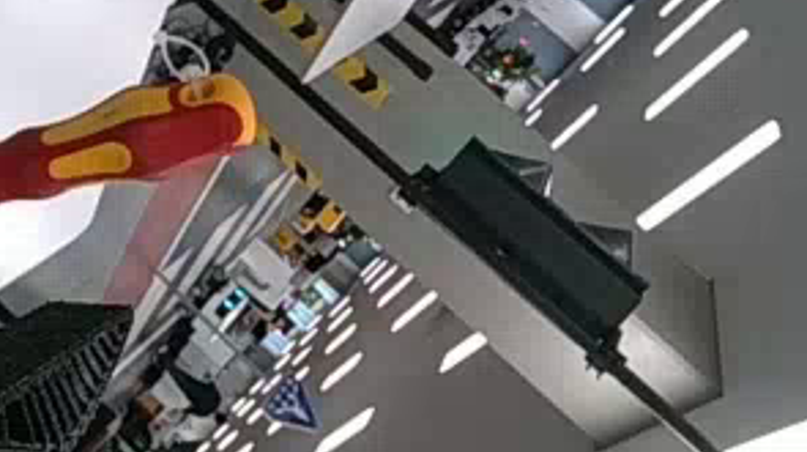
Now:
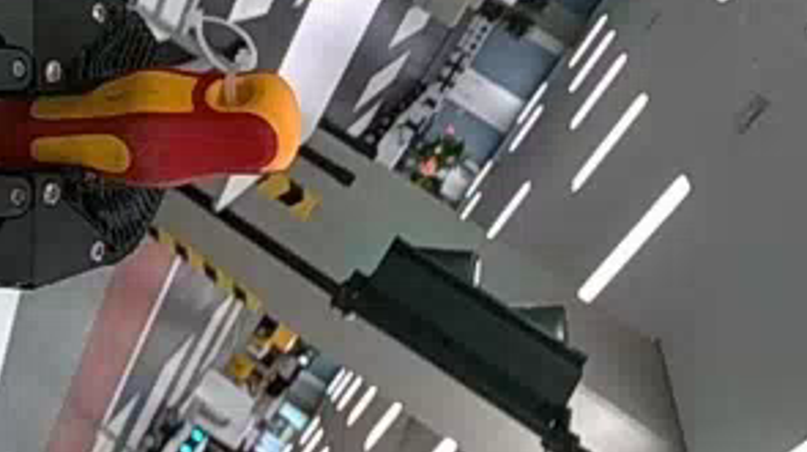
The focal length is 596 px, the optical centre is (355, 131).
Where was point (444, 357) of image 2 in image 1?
[504, 261]
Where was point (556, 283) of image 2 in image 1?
[614, 207]
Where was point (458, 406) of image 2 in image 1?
[504, 308]
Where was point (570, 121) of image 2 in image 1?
[655, 48]
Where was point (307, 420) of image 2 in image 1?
[339, 297]
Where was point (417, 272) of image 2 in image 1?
[490, 176]
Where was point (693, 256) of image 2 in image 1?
[769, 204]
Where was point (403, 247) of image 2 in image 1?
[480, 149]
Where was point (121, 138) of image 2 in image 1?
moved
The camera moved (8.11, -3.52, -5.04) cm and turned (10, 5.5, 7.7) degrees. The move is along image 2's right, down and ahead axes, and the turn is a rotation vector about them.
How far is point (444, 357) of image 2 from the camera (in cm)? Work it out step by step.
Match in image 1: (504, 261)
Lens distortion: small
Without the rotation = (504, 261) rotated by (-10, -5.5, -7.7) degrees = (474, 353)
Disparity in x = 474 - 444 = 30 px
Pixels from centre = 474 - 355 = 119 px
Depth = (focal length * move right - pixels from centre * move ahead) / disparity = (596 * 8.11 - 119 * (-5.04)) / 30 = (4833.56 - (-599.76)) / 30 = 5433.32 / 30 = 181.1 cm
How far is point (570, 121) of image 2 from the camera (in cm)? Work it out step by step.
Match in image 1: (655, 48)
Lens distortion: small
Without the rotation = (655, 48) rotated by (-10, -5.5, -7.7) degrees = (577, 120)
Disparity in x = 577 - 570 = 7 px, too small to triangulate
Depth by eye ≈ 890.7 cm
